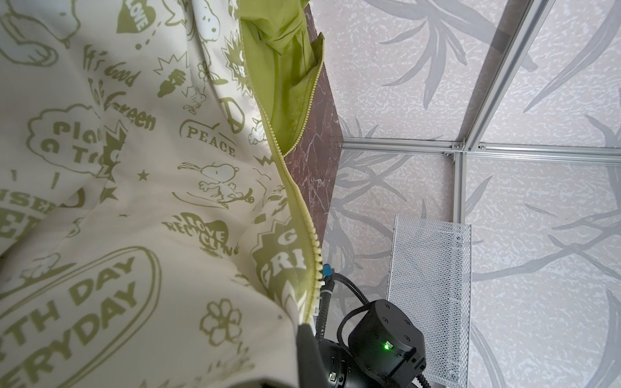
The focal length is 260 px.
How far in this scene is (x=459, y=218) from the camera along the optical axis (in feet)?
2.49

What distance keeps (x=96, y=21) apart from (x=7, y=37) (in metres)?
0.04

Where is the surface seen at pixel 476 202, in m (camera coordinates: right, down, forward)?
(0.489, 0.022, 0.790)

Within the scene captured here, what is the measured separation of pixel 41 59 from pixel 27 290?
92mm

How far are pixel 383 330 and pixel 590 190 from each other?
2.680 ft

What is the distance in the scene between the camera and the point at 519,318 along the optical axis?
0.67 meters

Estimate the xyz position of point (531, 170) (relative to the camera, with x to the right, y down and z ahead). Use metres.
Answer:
(0.639, -0.065, 0.780)

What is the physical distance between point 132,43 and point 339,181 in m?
0.81

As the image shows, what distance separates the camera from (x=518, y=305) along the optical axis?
0.68m

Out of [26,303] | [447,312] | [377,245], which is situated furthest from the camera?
[377,245]

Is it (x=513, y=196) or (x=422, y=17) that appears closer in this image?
(x=422, y=17)

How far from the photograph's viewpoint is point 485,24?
51.3 cm

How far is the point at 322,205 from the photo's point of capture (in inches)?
29.01

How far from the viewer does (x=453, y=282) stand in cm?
70.2

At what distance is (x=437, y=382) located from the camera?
0.64 m

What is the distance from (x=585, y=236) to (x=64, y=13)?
3.337ft

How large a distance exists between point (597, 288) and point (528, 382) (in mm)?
271

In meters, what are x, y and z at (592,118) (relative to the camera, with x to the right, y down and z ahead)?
(0.675, -0.170, 0.654)

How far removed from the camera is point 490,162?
2.678 ft

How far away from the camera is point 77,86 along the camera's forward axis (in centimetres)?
11.7

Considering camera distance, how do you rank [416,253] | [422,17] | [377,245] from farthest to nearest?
[377,245] → [416,253] → [422,17]

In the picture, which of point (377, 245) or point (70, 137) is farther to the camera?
point (377, 245)

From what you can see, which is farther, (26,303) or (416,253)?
(416,253)
